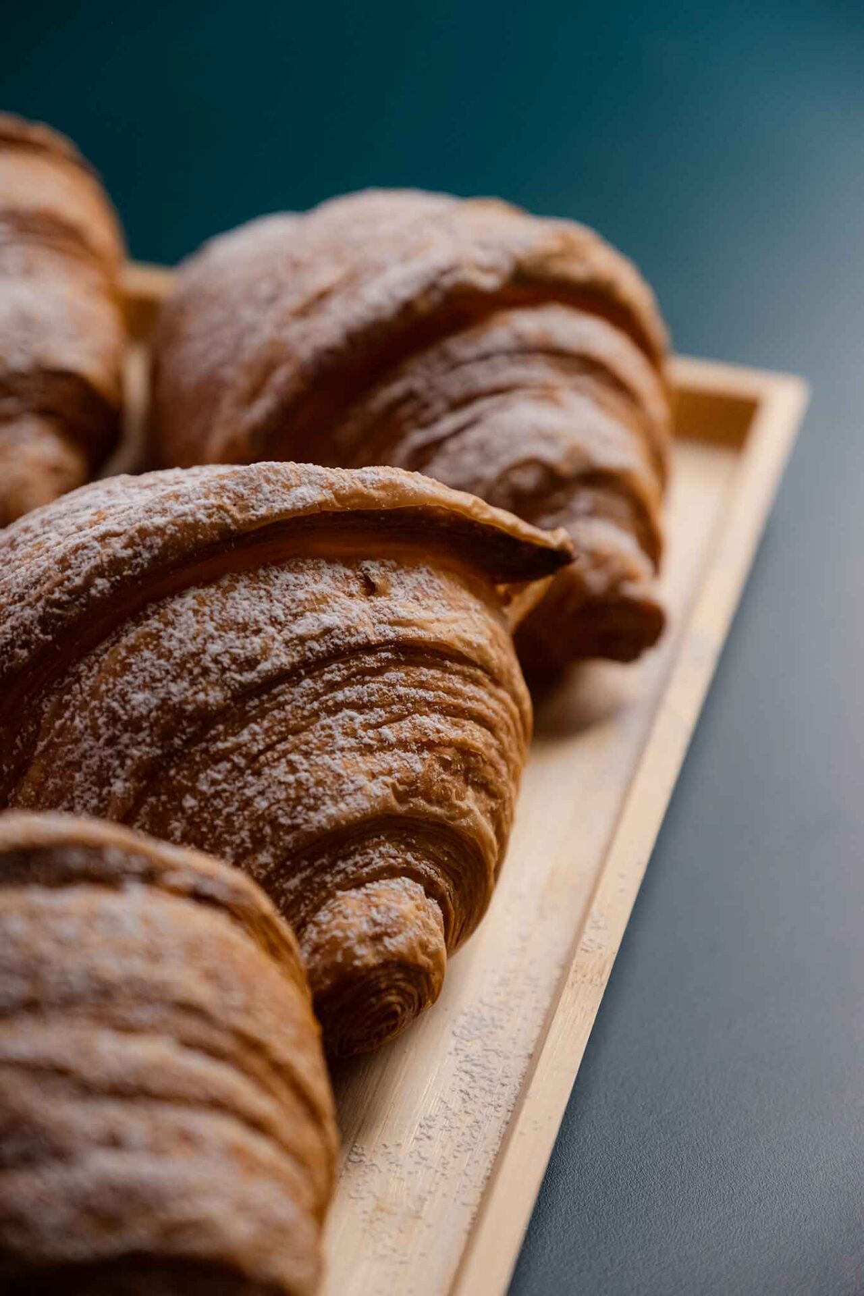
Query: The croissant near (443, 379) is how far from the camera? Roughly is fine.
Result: about 43 centimeters
